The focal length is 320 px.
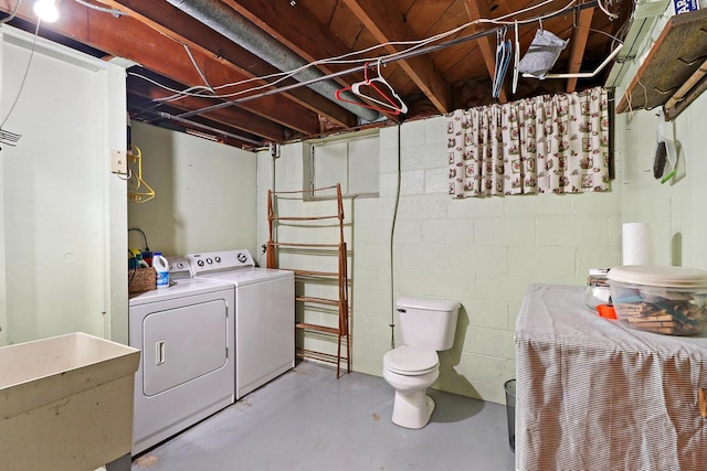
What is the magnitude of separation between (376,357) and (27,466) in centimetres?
234

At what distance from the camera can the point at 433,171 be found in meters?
2.60

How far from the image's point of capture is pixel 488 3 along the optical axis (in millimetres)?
1603

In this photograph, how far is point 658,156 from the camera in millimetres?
1383

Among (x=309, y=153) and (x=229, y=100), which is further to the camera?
(x=309, y=153)

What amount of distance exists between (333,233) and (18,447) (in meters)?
2.40

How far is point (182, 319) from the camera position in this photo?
2.08 metres

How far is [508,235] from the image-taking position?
2.35 m

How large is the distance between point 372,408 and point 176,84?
8.98ft

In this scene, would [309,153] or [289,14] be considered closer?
[289,14]

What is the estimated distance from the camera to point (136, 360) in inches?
40.2

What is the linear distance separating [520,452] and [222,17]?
1.93 m

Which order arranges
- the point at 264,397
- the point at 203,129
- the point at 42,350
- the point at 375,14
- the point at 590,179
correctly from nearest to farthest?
the point at 42,350 < the point at 375,14 < the point at 590,179 < the point at 264,397 < the point at 203,129

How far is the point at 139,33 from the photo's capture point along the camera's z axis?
173 centimetres

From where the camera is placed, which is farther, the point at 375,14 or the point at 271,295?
the point at 271,295

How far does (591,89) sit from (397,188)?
1.45m

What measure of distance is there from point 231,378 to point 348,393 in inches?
36.1

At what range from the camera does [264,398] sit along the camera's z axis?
98.0 inches

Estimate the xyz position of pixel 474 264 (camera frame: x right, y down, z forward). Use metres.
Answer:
(0.94, 0.22, 2.46)

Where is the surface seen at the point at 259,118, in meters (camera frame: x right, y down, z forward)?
(-0.88, -1.10, 2.97)

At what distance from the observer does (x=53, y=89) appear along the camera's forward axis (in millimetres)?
1640

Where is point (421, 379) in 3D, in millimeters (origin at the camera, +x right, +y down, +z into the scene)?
(436, 929, 2033)

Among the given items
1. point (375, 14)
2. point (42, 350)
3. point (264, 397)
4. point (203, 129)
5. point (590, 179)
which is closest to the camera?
point (42, 350)
